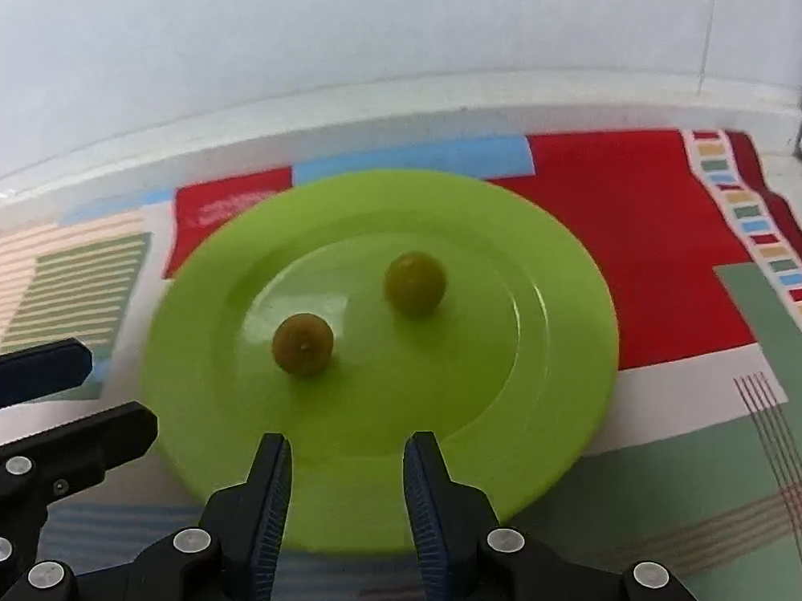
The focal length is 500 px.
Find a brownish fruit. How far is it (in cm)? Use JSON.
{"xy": [302, 344], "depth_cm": 21.5}
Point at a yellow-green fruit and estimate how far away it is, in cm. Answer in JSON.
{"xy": [414, 282], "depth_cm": 22.4}
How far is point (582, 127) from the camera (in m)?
0.298
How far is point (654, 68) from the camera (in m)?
0.276
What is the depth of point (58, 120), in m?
0.301
